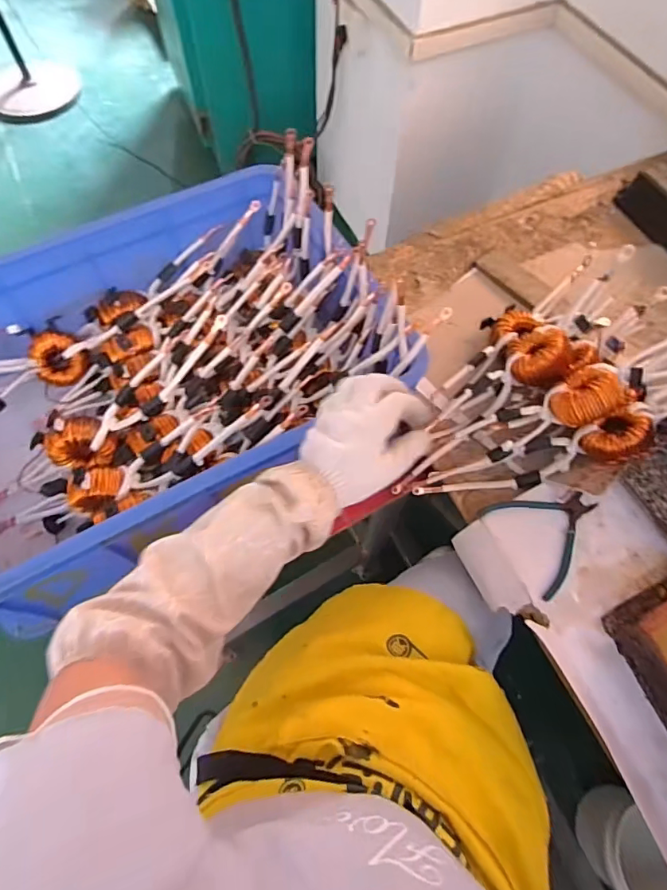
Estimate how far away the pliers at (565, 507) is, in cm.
61.6
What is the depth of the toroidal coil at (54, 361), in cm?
71.5
